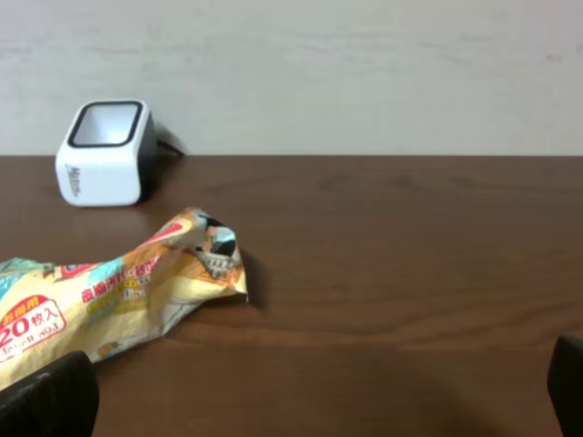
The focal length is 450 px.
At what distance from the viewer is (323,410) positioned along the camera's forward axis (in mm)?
272

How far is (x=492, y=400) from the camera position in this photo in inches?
10.65

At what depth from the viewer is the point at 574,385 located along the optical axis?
8.3 cm

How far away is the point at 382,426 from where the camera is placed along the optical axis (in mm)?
261

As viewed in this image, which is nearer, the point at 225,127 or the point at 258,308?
the point at 258,308

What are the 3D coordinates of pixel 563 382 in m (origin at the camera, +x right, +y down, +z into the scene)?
(0.055, 0.033, 0.087)

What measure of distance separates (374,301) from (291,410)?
11.6 cm

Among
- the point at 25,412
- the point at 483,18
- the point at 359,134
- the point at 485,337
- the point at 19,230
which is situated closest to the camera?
the point at 25,412

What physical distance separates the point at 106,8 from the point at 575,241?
1.857 feet

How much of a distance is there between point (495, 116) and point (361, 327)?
38.4cm

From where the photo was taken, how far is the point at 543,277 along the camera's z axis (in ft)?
1.203

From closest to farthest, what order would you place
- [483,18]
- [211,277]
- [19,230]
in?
[211,277] → [19,230] → [483,18]

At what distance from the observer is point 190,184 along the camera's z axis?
544 millimetres

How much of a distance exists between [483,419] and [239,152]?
1.479 ft

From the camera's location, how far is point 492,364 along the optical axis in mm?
294

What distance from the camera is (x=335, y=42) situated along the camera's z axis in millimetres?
533

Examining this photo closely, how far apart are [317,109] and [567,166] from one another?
1.077 ft

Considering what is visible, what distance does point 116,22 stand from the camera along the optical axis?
0.536 metres

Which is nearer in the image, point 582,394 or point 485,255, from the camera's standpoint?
point 582,394

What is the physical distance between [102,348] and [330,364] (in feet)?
0.501

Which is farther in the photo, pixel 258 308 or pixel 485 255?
pixel 485 255

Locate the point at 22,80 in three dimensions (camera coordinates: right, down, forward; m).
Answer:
(-0.341, -0.175, 0.581)

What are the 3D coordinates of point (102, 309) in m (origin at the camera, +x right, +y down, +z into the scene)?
(-0.120, 0.058, 0.289)
